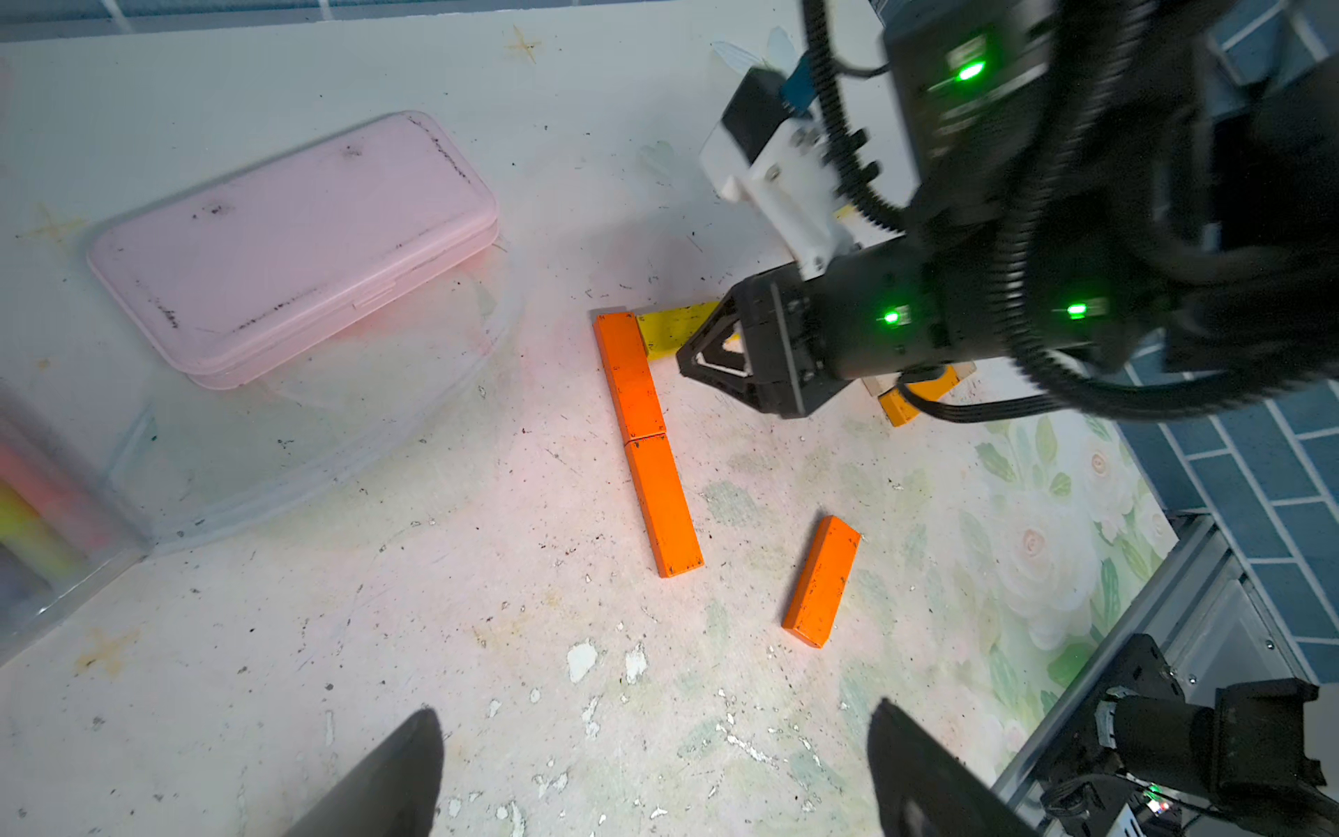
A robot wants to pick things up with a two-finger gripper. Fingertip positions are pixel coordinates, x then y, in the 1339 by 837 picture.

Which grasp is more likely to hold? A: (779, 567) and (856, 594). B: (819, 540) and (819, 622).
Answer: A

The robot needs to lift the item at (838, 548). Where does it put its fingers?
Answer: [[792, 561], [845, 598]]

